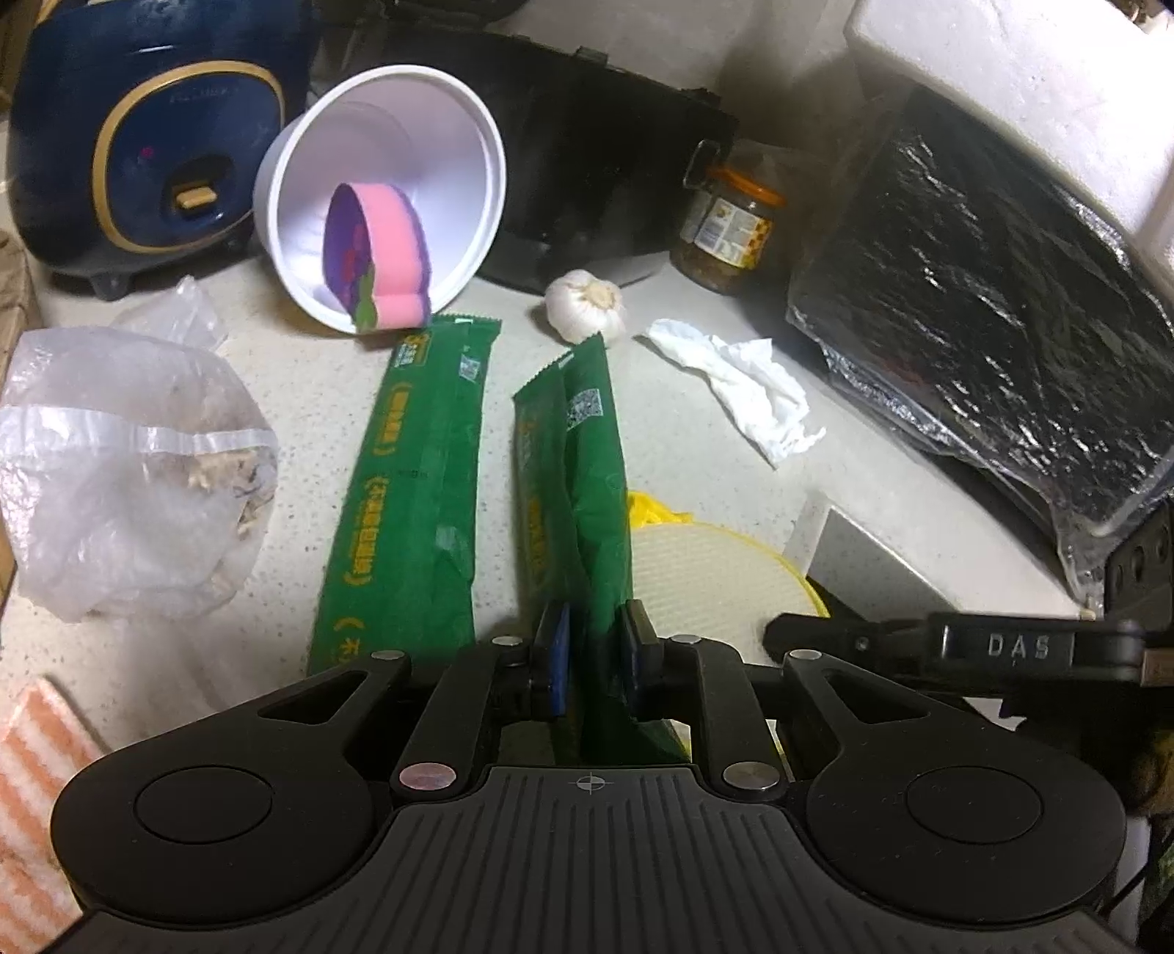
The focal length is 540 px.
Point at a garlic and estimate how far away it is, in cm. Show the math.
Position in the image: (588, 305)
Opposite edges: (545, 312), (622, 305)
Span in pixels = √((622 - 545)² + (312 - 305)²) = 77 px
Physical span ≈ 4.8 cm
Distance = focal length · physical span / span in pixels = 540 · 4.8 / 77 = 33.7 cm
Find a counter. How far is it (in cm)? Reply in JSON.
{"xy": [734, 470], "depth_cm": 29.0}
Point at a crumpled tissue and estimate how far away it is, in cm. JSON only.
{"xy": [742, 382], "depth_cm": 35.6}
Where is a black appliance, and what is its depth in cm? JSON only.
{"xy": [588, 147], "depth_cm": 28.7}
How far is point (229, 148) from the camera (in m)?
0.195
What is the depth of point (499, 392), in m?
0.273
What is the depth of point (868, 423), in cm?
40.7
